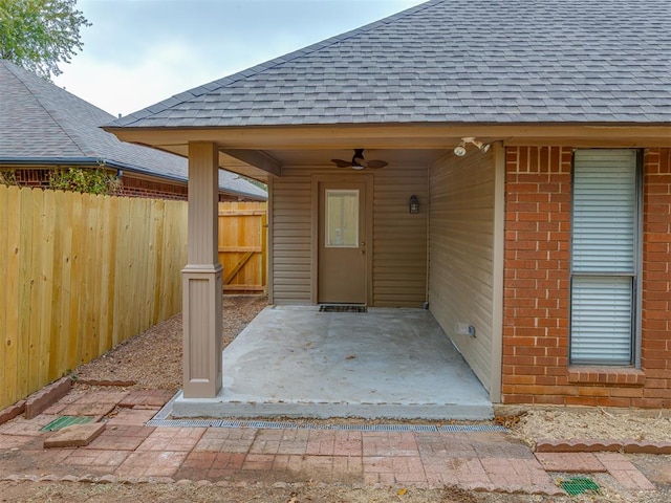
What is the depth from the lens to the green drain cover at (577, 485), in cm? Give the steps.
Opposite edges: (561, 488), (595, 482)
Actual size parallel to the image plane ~ 21.7 cm
Apparent size = sqrt((595 - 561)**2 + (488 - 482)**2) = 35 px
Focal length ~ 470 px
Distance from the camera = focal length * actual size / apparent size = 470 * 21.7 / 35 = 291.4 cm
